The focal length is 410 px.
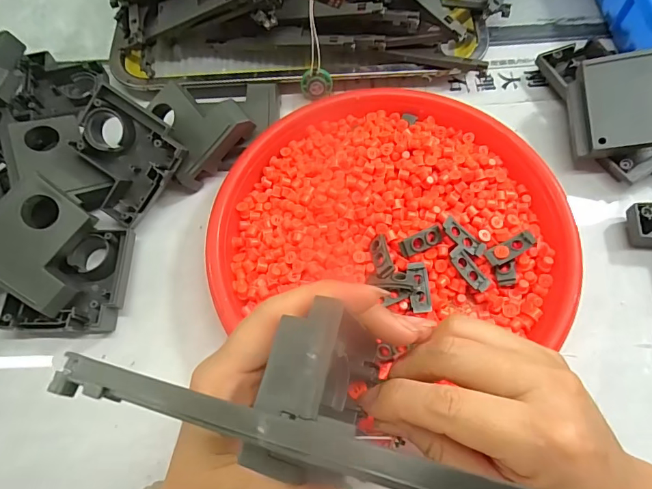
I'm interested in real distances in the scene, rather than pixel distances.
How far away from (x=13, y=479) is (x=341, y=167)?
0.306 metres

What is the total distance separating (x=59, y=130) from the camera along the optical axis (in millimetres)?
333

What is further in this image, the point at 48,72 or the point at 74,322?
the point at 48,72

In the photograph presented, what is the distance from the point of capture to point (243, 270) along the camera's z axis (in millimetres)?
298

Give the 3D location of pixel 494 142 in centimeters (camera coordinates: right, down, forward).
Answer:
(13.4, -8.1, 32.8)

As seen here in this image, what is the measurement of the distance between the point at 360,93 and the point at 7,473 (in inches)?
14.54

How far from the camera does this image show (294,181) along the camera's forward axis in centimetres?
32.0

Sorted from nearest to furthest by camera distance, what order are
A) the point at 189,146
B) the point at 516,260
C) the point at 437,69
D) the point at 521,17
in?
the point at 516,260 → the point at 189,146 → the point at 437,69 → the point at 521,17

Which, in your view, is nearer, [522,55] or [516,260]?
[516,260]

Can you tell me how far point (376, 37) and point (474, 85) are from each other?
3.97 inches

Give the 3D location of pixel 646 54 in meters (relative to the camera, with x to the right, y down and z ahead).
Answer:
(0.239, -0.142, 0.309)

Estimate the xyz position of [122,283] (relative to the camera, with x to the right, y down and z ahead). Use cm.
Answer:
(-14.8, 2.9, 30.1)

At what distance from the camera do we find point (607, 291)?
30.2 cm

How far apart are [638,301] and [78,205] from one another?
1.341 ft

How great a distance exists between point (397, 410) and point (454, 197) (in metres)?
0.188

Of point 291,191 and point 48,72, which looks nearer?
point 291,191

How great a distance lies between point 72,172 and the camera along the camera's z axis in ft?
1.071

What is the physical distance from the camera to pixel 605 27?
1.315ft

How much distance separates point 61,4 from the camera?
0.448 meters

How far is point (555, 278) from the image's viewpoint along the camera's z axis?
0.282 m

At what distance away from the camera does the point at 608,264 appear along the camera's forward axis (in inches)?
12.27

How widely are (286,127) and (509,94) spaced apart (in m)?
0.208

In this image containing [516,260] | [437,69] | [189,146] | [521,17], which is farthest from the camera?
[521,17]
